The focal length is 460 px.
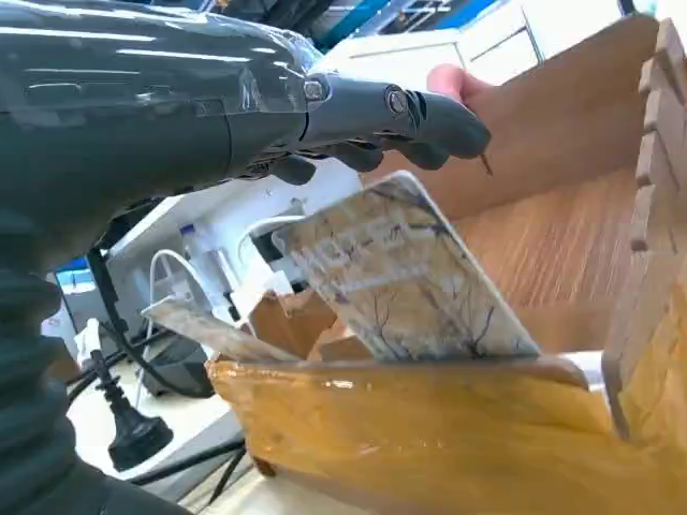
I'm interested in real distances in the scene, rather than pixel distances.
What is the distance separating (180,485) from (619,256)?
0.844 ft

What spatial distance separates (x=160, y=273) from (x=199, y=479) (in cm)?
97.5

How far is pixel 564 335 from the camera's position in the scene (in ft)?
0.503

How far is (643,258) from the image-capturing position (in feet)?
0.330

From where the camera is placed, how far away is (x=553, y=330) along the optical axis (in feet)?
0.519

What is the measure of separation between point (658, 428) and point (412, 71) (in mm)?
434

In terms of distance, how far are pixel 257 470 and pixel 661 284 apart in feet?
0.734

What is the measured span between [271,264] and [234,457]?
39.7 cm

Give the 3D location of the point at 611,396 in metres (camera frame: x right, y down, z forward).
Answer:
(0.052, 0.027, 0.086)

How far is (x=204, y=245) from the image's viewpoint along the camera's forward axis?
1.032m

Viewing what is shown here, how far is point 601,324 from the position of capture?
0.476 ft

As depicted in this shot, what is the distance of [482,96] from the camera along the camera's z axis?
0.237 m

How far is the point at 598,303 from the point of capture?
6.04 inches

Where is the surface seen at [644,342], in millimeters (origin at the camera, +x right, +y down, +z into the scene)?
(63, 18, 92)

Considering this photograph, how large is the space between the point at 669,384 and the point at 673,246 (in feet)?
0.126

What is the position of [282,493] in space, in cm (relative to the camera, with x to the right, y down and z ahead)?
(-3.0, 11.6, 22.6)

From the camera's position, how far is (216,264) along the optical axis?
3.383 ft

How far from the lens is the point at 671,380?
97 mm
